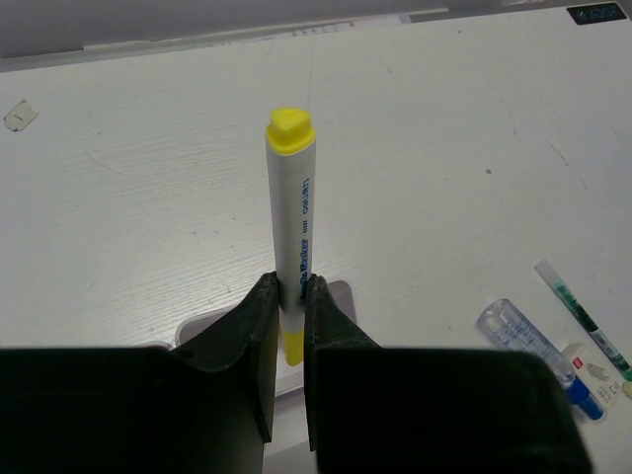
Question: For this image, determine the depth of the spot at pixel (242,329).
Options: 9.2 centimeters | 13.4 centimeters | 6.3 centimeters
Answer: 9.2 centimeters

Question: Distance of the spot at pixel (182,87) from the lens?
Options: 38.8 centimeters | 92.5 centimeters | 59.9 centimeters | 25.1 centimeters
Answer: 38.8 centimeters

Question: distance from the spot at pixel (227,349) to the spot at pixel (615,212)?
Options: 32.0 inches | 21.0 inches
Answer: 21.0 inches

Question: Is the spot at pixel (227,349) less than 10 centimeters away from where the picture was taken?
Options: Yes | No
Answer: Yes

